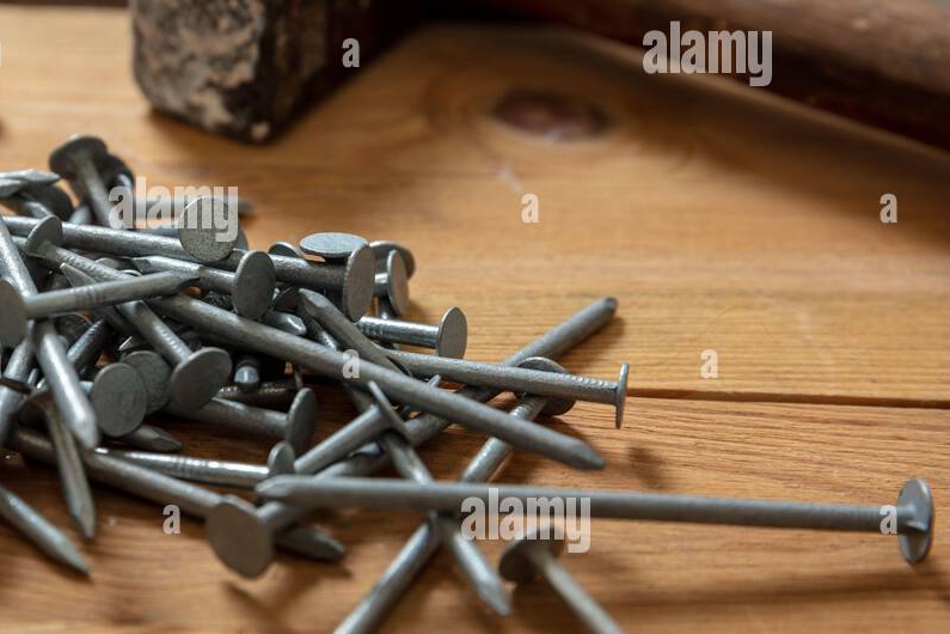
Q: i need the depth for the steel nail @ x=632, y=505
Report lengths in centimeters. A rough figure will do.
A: 23 centimeters
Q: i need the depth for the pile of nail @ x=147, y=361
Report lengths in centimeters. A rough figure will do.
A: 25 centimeters
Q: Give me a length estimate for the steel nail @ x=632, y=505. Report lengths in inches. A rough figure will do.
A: 3 inches
